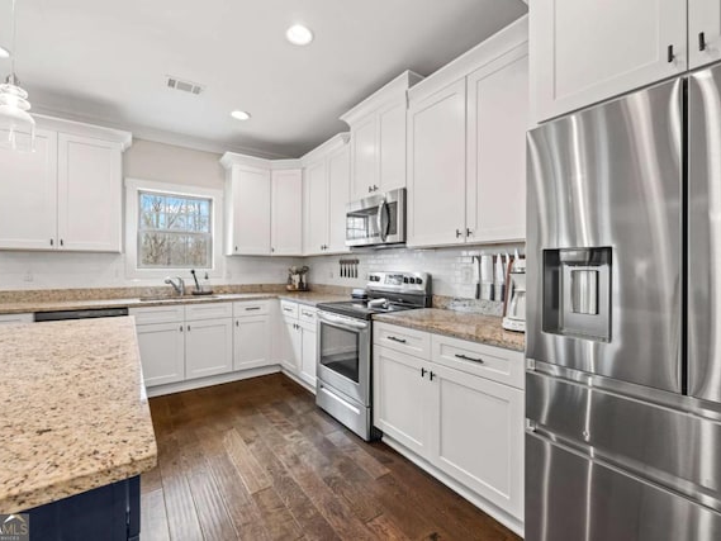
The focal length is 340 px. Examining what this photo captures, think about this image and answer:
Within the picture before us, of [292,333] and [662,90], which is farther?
[292,333]

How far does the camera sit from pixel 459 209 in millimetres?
2182

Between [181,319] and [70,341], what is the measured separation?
1964 mm

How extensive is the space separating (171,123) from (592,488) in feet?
13.9

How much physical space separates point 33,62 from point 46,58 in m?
0.13

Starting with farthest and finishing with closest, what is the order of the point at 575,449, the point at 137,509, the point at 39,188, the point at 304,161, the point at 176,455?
the point at 304,161, the point at 39,188, the point at 176,455, the point at 575,449, the point at 137,509

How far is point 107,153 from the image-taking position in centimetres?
319

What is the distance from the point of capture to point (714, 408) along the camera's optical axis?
100 centimetres

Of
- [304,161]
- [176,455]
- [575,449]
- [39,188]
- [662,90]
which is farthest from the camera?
[304,161]

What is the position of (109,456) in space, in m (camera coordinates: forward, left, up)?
(0.56, 0.42, -0.31)

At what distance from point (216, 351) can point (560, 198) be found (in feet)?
10.8

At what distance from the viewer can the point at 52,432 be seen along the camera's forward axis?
64 cm

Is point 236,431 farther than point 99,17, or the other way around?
point 236,431

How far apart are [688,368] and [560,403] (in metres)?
0.42

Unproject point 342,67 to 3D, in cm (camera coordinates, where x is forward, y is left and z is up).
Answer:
(253, 14, 151)

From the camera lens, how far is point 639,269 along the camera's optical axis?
112 centimetres

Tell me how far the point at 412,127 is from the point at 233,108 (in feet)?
5.74

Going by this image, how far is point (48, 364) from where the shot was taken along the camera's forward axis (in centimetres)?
107

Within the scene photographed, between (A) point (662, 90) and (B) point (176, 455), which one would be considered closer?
(A) point (662, 90)

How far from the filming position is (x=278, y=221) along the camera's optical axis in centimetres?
409

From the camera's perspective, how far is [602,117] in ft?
3.97

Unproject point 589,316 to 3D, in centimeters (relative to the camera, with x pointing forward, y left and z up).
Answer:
(127, -84, -17)

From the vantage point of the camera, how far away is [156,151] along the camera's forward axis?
12.1ft
